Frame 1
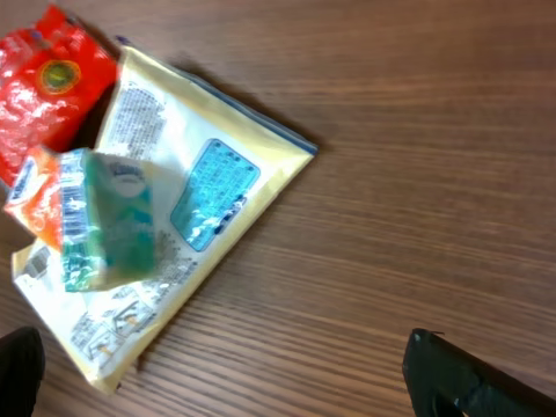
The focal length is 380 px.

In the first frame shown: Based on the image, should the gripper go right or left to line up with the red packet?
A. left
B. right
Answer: A
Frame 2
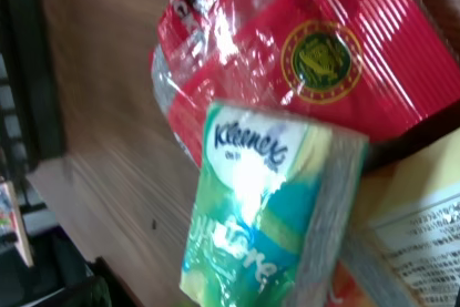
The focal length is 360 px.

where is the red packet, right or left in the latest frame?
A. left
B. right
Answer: B
